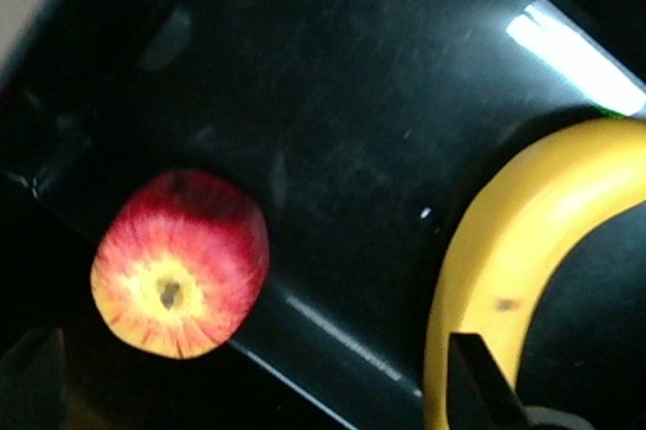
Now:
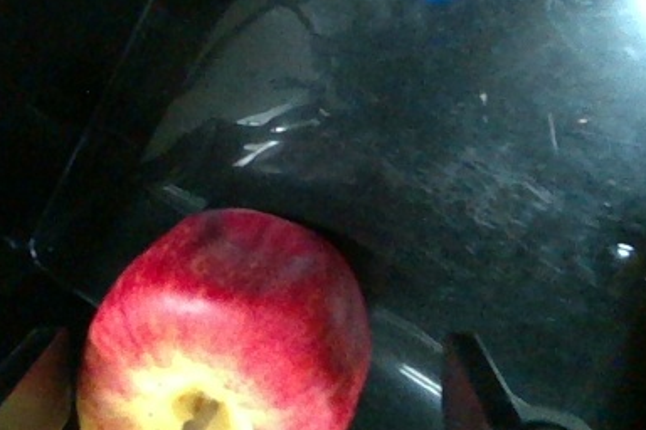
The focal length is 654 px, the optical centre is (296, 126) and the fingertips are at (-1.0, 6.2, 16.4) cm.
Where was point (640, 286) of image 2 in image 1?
[430, 234]
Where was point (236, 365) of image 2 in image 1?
[199, 258]
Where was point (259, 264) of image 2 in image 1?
[211, 203]
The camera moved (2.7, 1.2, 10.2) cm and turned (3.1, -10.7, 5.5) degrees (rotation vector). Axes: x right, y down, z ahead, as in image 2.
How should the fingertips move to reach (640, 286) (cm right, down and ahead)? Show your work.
Same point in image 1: (430, 234)
Lens distortion: small
Corrected for the turn = (430, 234) rotated by (-3.1, 10.7, -5.5) degrees = (578, 258)
Disparity in x = 578 - 640 = -62 px
Pixels from centre = 578 - 296 = 282 px
Depth = (focal length × move right - pixels from centre × move ahead) / disparity = (654 × 2.7 - 282 × 10.2) / (-62) = (1765.8 - 2876.4) / (-62) = -1110.6 / (-62) = 17.9 cm
Right of the camera = (x - centre x) × depth / focal length = (640 - 296) × 17.9 / 654 = 9.4 cm
Down from the camera = (y - centre y) × depth / focal length = (286 - 126) × 17.9 / 654 = 4.4 cm
From the fingertips = (right, down, depth) - fingertips = (9.4, 4.4, 17.9) - (-1.0, 6.2, 16.4) = (10.4, -1.8, 1.5) cm
Between the fingers? no
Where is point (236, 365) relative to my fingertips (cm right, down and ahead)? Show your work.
Same point in image 1: (199, 258)
Lens distortion: small
Corrected for the turn = (199, 258) rotated by (-3.1, 10.7, -5.5) degrees = (336, 297)
Disparity in x = 336 - 236 = 100 px
Pixels from centre = 336 - 296 = 40 px
Depth = (focal length × move right - pixels from centre × move ahead) / disparity = (654 × 2.7 - 40 × 10.2) / 100 = (1765.8 - 408) / 100 = 1357.8 / 100 = 13.6 cm
Right of the camera = (x - centre x) × depth / focal length = (236 - 296) × 13.6 / 654 = -1.2 cm
Down from the camera = (y - centre y) × depth / focal length = (365 - 126) × 13.6 / 654 = 5.0 cm
From the fingertips = (right, down, depth) - fingertips = (-1.2, 5.0, 13.6) - (-1.0, 6.2, 16.4) = (-0.2, -1.2, -2.8) cm
Between the fingers? maybe
